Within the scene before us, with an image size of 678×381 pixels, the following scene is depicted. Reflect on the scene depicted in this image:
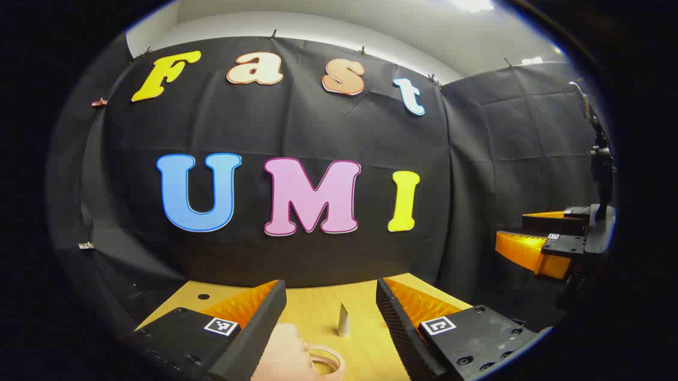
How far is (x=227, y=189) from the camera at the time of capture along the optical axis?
616mm

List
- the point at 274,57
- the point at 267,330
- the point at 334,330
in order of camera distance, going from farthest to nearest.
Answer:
1. the point at 274,57
2. the point at 334,330
3. the point at 267,330

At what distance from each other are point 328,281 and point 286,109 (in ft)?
2.734

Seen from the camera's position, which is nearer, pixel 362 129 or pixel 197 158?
pixel 197 158

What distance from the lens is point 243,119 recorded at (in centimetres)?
63.0

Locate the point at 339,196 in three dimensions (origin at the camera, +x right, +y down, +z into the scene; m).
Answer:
(0.000, 0.026, 0.734)

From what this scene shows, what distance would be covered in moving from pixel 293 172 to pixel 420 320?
2.205ft

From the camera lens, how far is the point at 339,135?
74.5cm

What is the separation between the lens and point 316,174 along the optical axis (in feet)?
2.351

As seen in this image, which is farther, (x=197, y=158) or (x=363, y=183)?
(x=363, y=183)

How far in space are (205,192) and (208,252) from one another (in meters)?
0.277

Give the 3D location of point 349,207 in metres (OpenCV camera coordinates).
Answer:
(0.043, 0.077, 0.745)

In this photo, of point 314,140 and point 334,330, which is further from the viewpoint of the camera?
point 314,140

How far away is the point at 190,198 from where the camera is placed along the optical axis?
1.847 feet

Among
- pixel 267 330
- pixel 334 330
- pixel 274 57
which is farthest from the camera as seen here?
pixel 274 57

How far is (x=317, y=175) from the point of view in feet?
2.356

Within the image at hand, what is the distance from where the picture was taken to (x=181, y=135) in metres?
0.540

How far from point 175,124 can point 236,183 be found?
0.421 metres

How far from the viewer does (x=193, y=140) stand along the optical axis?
1.841ft

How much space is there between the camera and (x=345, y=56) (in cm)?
76.6

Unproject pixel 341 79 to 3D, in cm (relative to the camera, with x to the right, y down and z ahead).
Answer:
(1.7, -57.2, 73.8)

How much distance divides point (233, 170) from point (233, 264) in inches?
16.63

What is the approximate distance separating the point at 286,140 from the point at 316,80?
1.177 ft
